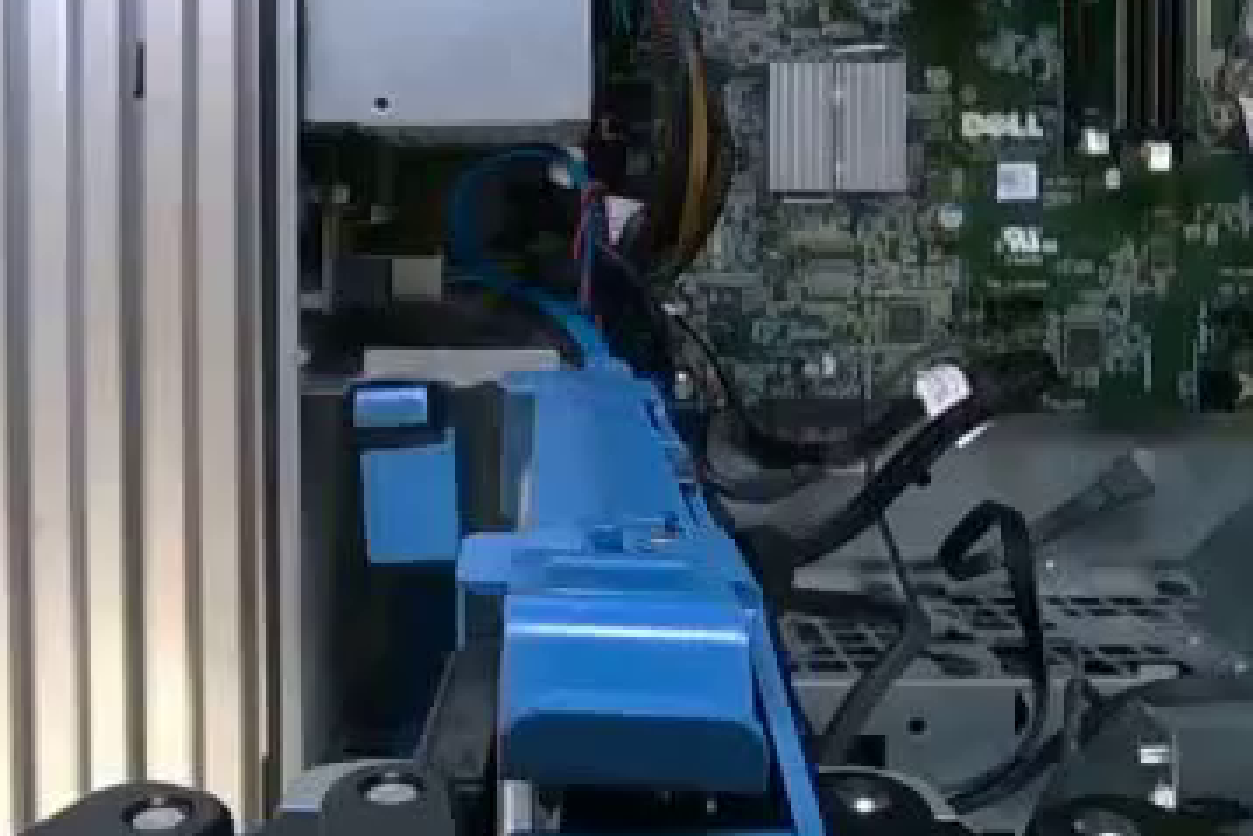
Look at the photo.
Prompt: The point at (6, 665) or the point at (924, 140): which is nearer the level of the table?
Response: the point at (6, 665)

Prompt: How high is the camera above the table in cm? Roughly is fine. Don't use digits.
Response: forty-seven centimetres

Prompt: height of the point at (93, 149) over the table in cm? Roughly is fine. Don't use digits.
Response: zero centimetres

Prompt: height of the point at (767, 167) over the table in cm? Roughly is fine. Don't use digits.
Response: three centimetres

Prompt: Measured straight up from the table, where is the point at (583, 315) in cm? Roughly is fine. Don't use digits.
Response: eleven centimetres

